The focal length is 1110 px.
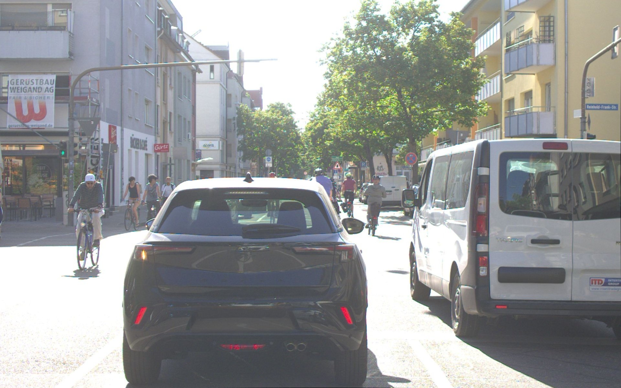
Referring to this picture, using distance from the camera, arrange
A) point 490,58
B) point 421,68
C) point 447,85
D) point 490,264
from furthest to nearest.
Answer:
1. point 490,58
2. point 447,85
3. point 421,68
4. point 490,264

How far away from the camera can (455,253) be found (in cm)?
1160

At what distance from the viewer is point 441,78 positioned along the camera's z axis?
50882 millimetres

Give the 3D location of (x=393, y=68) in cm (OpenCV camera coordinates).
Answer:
(390, -554, 5089)

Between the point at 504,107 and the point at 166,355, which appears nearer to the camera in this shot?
the point at 166,355

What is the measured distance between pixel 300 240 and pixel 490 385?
1.94 meters

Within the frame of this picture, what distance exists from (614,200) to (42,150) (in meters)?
34.8

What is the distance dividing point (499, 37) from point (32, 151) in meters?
29.0

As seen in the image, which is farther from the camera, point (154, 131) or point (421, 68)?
point (154, 131)

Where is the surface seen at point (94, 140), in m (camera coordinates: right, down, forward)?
(-8.63, -1.98, 44.69)

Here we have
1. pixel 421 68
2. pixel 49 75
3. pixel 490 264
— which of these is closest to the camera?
pixel 490 264

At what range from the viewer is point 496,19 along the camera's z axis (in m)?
66.1

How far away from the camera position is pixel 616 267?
9.96m

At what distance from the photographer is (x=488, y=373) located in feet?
29.0

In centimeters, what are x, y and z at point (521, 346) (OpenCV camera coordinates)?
(197, 145, 1029)

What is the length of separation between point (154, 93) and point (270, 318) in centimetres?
5071

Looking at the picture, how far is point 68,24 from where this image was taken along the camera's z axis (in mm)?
50109

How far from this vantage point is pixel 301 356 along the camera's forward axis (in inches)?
298

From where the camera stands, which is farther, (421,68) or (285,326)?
(421,68)

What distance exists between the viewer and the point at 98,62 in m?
44.8

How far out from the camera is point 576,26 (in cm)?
4477

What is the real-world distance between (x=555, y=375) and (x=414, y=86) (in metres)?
42.2

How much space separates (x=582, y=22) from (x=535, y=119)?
436 cm
